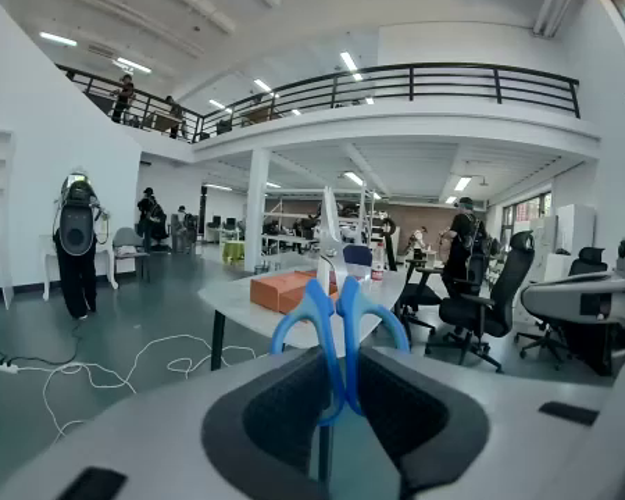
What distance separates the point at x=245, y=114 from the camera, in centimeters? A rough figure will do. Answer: 402
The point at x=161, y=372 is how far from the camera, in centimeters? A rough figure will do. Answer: 119
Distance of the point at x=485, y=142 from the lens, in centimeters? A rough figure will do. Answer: 202
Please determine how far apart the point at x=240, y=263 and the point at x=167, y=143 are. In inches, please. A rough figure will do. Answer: 126
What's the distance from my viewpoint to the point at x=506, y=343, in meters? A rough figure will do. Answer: 1.52
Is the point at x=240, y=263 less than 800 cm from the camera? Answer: Yep.
